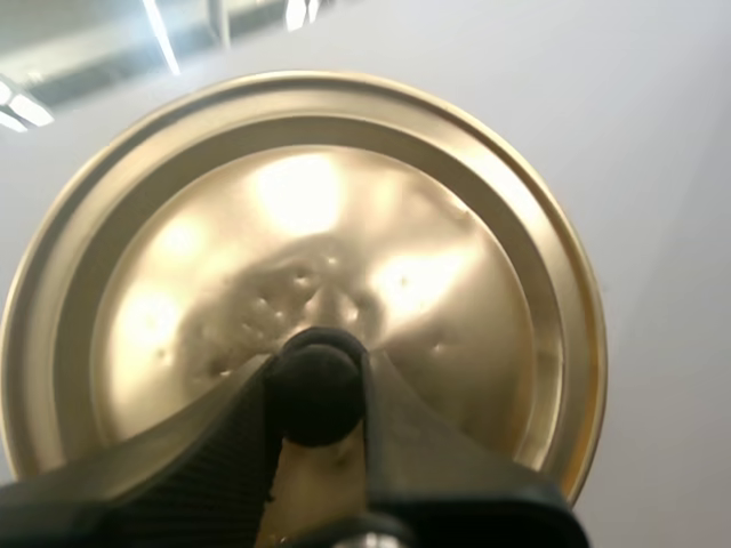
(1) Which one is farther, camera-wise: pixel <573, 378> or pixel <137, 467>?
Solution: Pixel <573, 378>.
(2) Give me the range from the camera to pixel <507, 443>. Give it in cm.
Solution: Approx. 15.1cm.
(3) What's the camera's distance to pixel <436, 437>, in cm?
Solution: Approx. 7.5cm.
